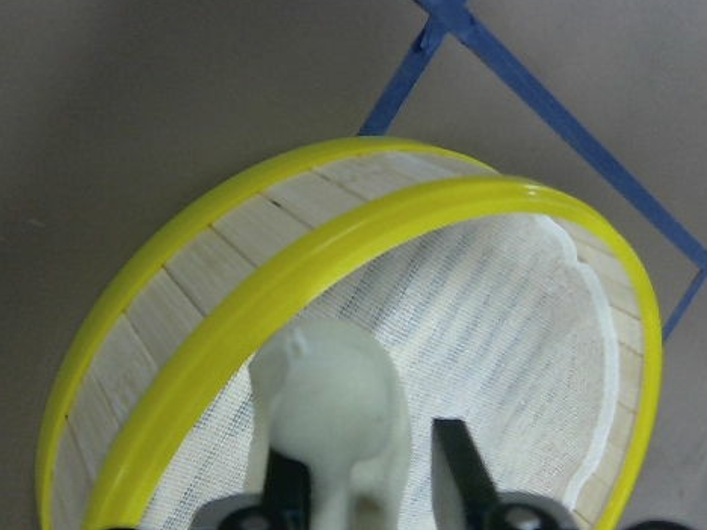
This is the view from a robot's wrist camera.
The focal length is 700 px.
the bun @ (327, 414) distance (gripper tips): 2.1 cm
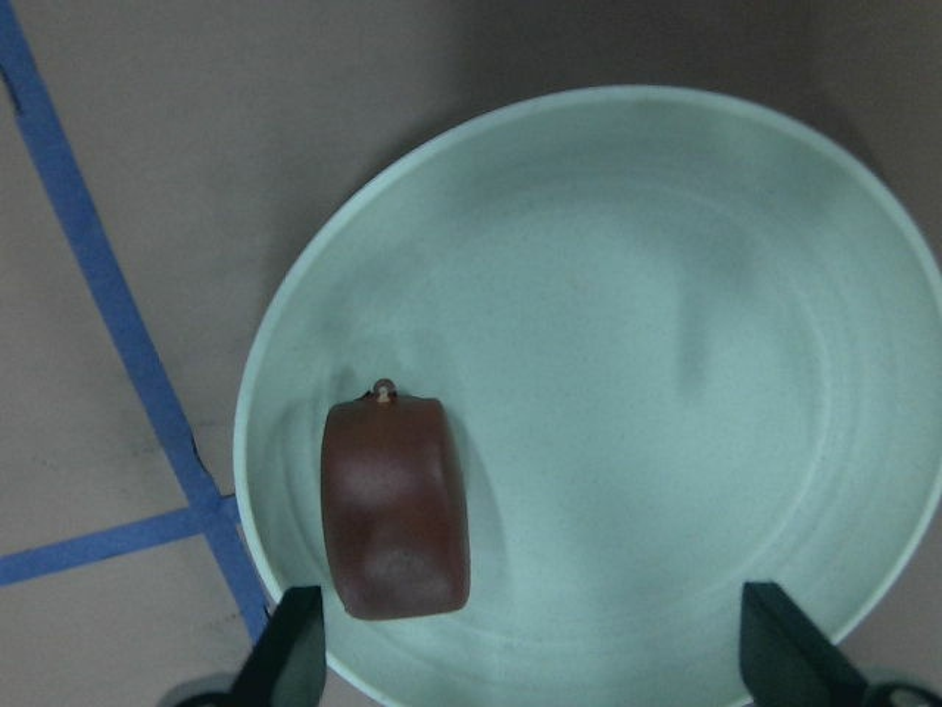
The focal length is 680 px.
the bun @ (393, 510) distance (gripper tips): 3.9 cm
